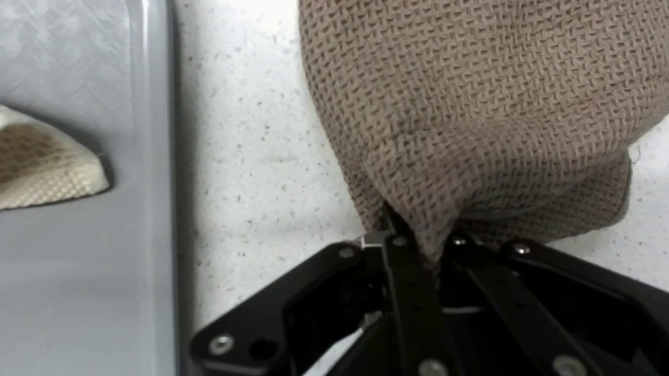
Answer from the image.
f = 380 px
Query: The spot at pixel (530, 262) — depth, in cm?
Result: I'd say 11.2 cm.
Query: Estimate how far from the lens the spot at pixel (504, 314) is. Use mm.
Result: Looks like 85 mm.
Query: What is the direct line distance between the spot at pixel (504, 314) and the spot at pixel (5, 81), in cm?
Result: ~20.7 cm
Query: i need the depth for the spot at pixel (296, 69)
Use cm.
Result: That's 18.0 cm.
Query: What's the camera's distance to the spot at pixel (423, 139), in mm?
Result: The camera is 143 mm from the spot at pixel (423, 139).
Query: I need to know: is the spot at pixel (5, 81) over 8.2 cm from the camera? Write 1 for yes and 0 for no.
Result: 1
